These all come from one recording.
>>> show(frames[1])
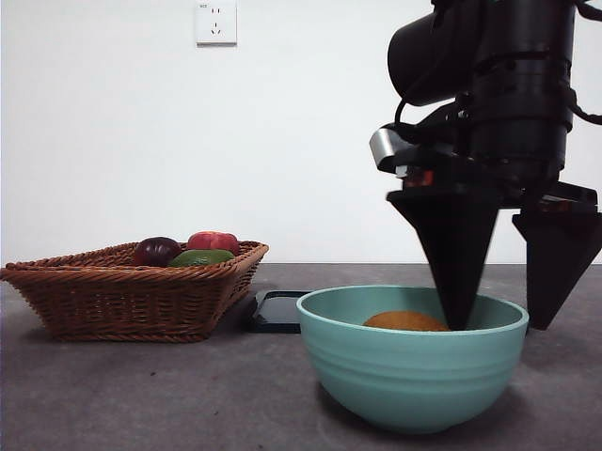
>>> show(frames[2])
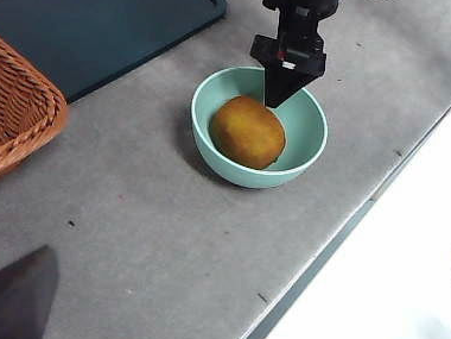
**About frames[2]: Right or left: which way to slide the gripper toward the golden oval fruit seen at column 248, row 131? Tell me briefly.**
The answer is left.

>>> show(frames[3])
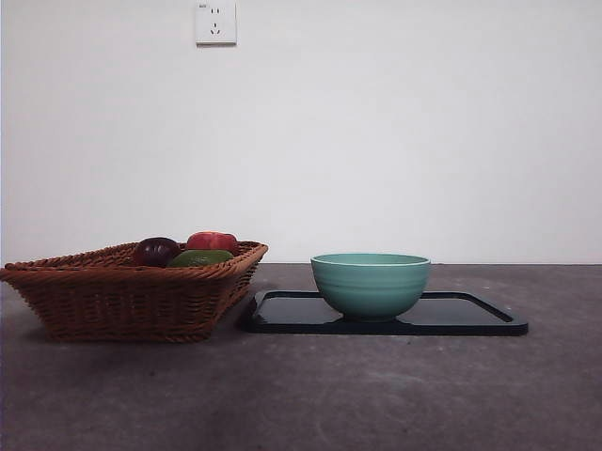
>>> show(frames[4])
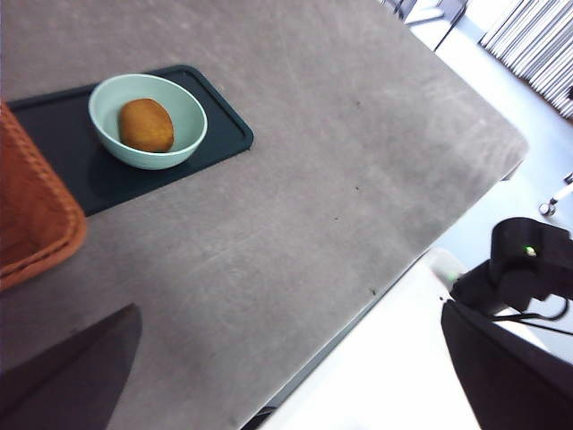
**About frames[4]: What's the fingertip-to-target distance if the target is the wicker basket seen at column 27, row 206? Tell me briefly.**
34.0 centimetres, roughly.

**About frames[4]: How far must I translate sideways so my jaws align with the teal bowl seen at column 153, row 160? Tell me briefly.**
Something like 15.2 centimetres left.

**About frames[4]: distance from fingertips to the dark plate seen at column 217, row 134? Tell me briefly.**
44.6 centimetres, roughly.

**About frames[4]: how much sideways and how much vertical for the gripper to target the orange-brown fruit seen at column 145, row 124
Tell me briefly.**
The move is 16.3 centimetres left and 0.9 centimetres up.

